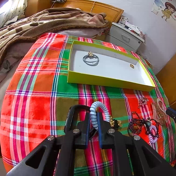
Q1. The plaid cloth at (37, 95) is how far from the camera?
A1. That's 5.4 inches.

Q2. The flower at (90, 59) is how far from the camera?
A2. That's 9.3 inches.

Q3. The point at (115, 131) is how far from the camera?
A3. That's 2.8 inches.

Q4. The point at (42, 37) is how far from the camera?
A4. That's 10.4 inches.

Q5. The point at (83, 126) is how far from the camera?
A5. That's 3.3 inches.

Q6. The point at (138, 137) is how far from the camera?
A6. That's 2.2 inches.

